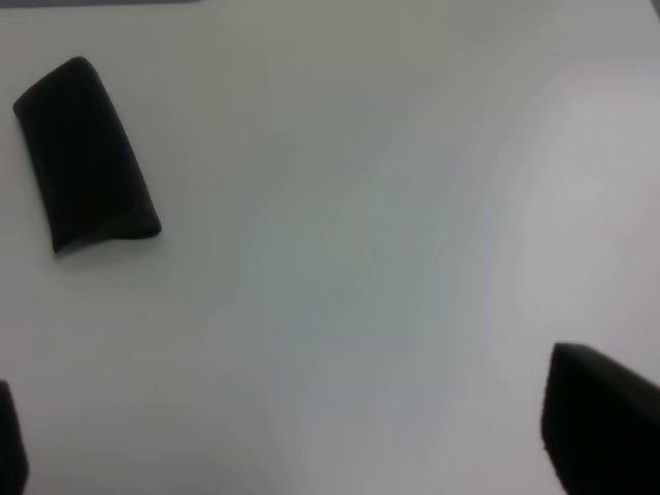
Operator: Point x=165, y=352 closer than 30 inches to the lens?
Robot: yep
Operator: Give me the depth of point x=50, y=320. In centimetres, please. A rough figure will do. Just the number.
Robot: 42
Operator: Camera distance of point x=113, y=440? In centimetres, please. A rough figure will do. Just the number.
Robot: 37
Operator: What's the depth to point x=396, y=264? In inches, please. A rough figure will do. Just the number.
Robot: 17
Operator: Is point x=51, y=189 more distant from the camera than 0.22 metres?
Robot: yep
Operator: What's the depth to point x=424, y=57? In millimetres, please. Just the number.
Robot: 551
